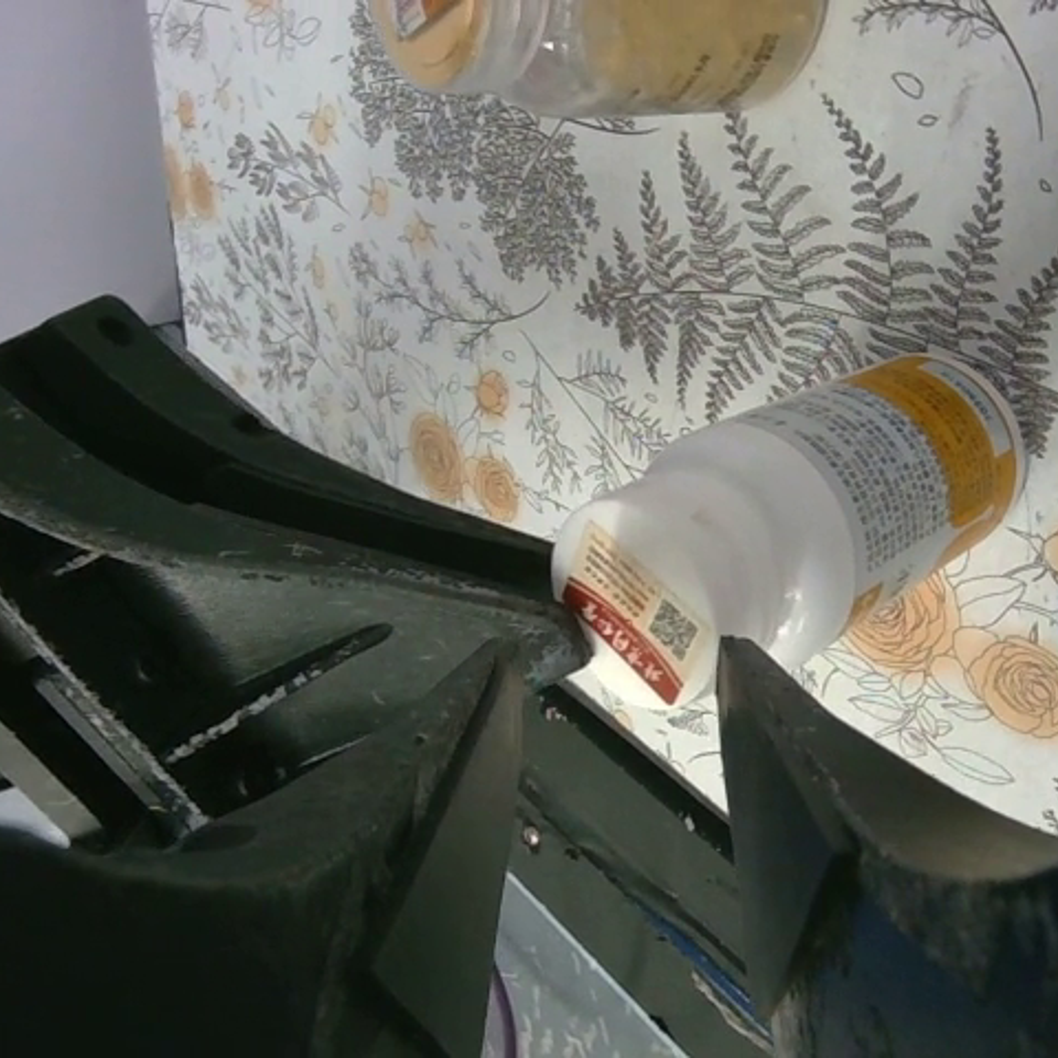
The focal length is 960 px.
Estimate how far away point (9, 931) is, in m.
0.032
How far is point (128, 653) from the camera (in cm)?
17.5
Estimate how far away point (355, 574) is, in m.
0.170
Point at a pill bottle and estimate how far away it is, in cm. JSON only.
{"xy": [812, 501], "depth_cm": 17.0}
